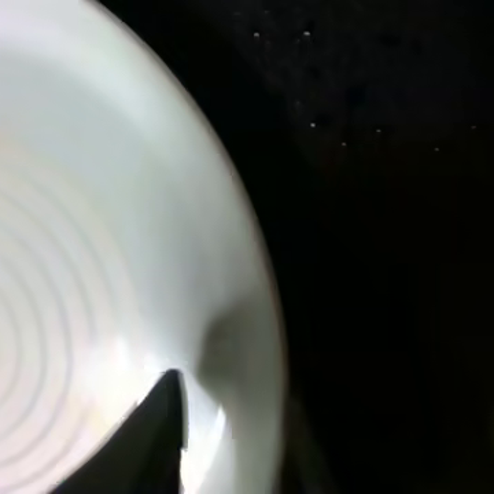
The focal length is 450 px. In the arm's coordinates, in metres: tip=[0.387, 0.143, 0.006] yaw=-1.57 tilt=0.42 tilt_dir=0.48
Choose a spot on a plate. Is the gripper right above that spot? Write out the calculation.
Plate: pixel (32, 265)
Going straight down, the gripper lands at: (230, 401)
Offset right in the image ≈ -0.051 m
Offset up in the image ≈ 0.029 m
Image right, in the arm's axes = (cos(yaw), sin(yaw)) = (cos(-1.57), sin(-1.57)) = (0.001, -1.000)
Image up, in the arm's axes = (-sin(yaw), cos(yaw)) = (1.000, 0.001)
Move = offset right × image right + offset up × image up = -0.051 × (0.001, -1.000) + 0.029 × (1.000, 0.001) = (0.029, 0.051) m
New position = tip + move = (0.387, 0.143) + (0.029, 0.051) = (0.416, 0.194) m
Length of the move = √(0.029² + 0.051²) = 0.059 m
Lined up (within 0.02 m)? 0.059 ≥ 0.02, so no
